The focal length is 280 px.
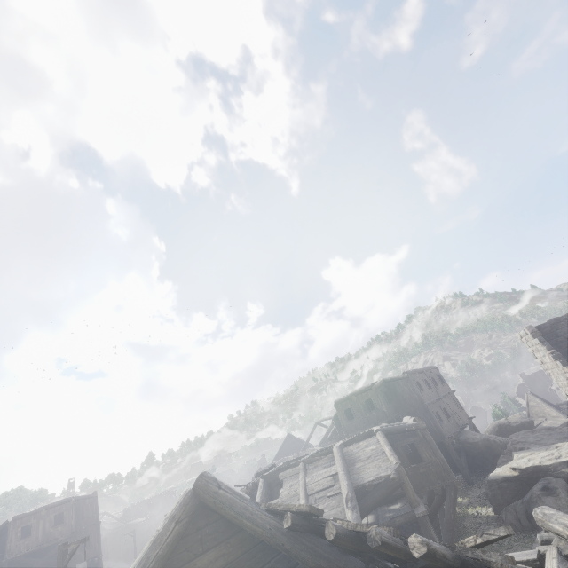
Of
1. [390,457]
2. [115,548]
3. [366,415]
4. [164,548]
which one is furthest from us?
[115,548]

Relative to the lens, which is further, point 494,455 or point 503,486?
point 494,455

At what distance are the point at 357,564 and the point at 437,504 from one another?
1464 cm

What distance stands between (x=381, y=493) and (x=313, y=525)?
9618mm

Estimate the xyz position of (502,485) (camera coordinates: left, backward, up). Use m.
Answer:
(-11.48, -14.90, -10.55)

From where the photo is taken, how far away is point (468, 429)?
194 ft

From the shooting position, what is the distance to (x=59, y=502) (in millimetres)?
28156

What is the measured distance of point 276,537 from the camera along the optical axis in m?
4.91

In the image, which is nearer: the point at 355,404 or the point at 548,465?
the point at 548,465

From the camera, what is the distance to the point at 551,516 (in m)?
5.45

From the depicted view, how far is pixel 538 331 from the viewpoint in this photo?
64.4 feet

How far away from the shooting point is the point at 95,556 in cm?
2920

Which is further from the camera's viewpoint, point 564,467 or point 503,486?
point 503,486

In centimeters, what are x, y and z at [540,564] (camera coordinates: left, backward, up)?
(-462, -510, -503)

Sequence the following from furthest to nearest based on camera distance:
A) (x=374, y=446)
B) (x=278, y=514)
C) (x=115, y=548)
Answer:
(x=115, y=548) > (x=374, y=446) > (x=278, y=514)

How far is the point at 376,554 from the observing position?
4.91m

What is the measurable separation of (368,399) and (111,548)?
5979 cm

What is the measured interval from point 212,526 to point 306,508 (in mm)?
2116

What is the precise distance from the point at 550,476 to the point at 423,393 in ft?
36.4

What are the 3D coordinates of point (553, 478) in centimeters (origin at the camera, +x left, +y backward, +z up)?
(-1237, -1304, -894)

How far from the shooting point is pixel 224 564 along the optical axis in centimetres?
532

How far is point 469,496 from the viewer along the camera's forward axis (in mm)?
19125

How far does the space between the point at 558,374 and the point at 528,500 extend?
996 cm
